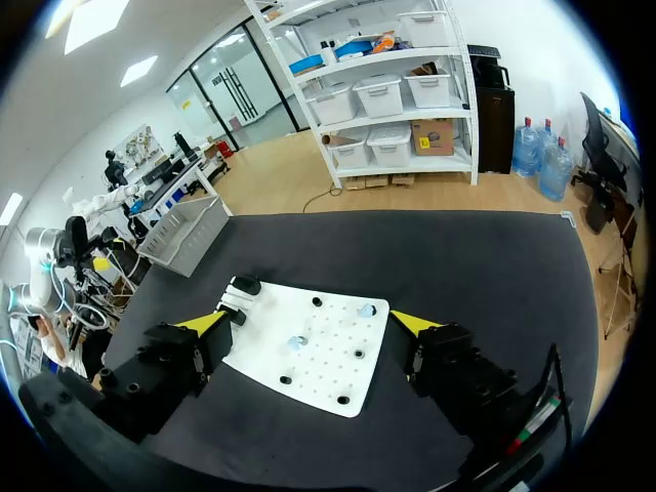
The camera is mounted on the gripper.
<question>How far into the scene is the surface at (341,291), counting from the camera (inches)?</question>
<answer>~12 inches</answer>
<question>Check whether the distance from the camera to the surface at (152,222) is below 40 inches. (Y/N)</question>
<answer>N</answer>
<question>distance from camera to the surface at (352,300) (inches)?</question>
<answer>~11 inches</answer>
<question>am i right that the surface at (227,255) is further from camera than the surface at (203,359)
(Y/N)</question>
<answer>Y</answer>
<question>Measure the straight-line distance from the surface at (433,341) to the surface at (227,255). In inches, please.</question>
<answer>~19 inches</answer>
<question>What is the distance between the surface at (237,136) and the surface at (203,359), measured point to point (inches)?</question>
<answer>~187 inches</answer>
